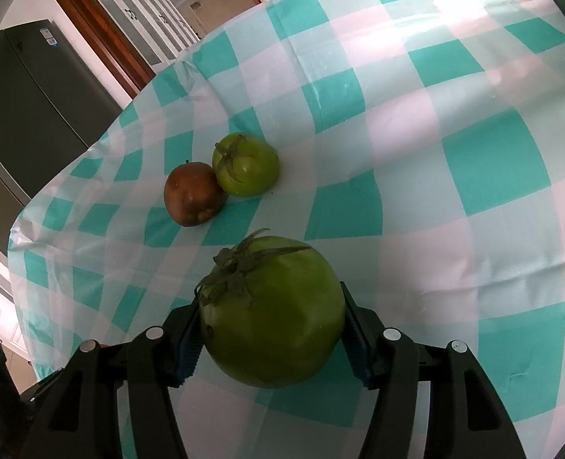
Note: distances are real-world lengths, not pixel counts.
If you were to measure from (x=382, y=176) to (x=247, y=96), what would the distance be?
0.170 meters

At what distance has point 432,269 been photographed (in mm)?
111

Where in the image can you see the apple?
(193, 194)

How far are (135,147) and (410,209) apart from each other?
0.397 metres

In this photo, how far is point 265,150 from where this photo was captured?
20.5 centimetres

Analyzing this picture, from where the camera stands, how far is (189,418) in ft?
0.367

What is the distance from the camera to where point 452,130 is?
11.4cm

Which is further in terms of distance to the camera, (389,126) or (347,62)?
(347,62)

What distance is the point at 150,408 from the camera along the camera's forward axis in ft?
0.135

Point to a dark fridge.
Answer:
[19, 101]

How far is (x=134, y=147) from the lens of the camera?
0.332 metres

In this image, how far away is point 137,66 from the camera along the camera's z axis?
0.840m

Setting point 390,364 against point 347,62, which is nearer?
point 390,364

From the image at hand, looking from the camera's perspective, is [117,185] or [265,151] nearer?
[265,151]

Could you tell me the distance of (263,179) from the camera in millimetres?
209

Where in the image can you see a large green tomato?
[272,312]

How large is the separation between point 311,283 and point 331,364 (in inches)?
2.25

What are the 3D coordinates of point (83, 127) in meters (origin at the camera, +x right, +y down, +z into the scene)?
(-0.875, -0.451, 0.718)

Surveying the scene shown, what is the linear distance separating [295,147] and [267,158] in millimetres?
39

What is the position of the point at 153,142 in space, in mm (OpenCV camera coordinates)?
(-196, -134, 313)
